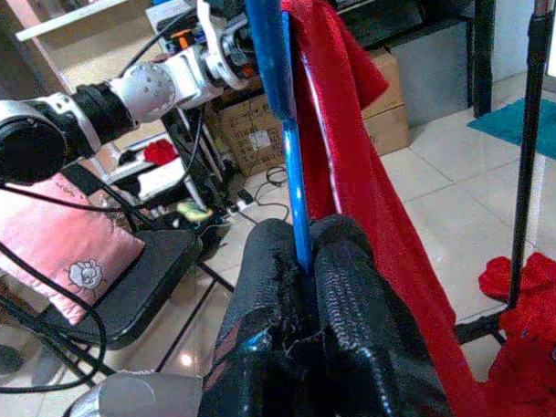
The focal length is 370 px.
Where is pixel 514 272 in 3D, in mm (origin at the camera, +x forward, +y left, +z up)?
(821, -535, -145)

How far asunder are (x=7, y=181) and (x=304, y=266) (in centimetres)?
31.5

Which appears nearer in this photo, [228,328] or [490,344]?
[228,328]

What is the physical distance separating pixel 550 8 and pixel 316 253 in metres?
0.668

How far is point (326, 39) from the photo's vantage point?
7.01 inches

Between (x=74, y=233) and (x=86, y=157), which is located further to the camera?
(x=74, y=233)

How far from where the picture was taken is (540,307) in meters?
0.856

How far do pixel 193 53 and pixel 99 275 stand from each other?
25.90 inches

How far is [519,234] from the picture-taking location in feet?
2.478

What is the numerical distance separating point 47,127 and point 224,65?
17.5 cm

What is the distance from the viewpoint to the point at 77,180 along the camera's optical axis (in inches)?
38.77

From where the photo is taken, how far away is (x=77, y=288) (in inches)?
33.25

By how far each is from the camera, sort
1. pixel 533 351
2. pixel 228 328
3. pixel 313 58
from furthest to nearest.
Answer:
1. pixel 533 351
2. pixel 313 58
3. pixel 228 328

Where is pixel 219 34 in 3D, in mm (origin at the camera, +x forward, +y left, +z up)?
(373, 59, 177)

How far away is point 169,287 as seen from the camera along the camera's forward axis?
854 millimetres

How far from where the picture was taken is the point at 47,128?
308 mm

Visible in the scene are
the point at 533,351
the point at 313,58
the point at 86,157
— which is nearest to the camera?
the point at 313,58

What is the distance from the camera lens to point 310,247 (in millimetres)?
80

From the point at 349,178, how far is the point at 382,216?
47 mm

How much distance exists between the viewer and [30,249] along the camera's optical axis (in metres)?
0.819

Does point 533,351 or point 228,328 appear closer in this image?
point 228,328

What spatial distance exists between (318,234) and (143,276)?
86.3 cm

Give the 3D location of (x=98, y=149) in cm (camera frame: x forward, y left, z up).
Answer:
(36.8, 17.9, 5.9)
